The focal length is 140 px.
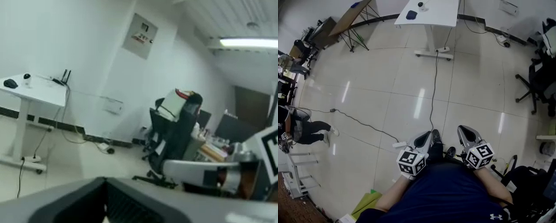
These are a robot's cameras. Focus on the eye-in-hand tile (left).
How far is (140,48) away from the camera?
194.6cm

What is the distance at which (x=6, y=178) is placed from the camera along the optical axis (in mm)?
686

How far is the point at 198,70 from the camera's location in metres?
3.050

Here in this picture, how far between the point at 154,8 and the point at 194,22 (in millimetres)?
1185

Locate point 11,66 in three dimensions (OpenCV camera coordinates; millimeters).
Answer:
(-1648, -623, 1247)

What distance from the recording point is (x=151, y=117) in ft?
7.345

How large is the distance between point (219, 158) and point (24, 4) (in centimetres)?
293.2

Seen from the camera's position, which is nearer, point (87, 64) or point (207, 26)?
point (87, 64)

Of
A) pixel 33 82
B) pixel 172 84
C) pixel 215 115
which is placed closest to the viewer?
pixel 33 82

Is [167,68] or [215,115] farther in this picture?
[215,115]

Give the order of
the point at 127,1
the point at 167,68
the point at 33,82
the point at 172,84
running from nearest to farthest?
the point at 33,82, the point at 127,1, the point at 167,68, the point at 172,84

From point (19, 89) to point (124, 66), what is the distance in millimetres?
1453

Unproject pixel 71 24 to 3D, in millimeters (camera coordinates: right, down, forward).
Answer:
(-855, -1204, 1516)

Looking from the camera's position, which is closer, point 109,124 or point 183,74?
point 109,124

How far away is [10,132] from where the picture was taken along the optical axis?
115.2cm

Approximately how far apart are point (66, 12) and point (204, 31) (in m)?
2.770

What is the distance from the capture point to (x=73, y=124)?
1.929 metres

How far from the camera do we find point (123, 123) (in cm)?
220.9

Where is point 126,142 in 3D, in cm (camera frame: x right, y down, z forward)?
(-20.2, 54.5, 238.5)

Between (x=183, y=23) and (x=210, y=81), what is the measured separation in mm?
1587

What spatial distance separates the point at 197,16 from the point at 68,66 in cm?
253.4

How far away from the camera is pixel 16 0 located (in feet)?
3.283

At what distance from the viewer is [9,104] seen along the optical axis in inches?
53.74
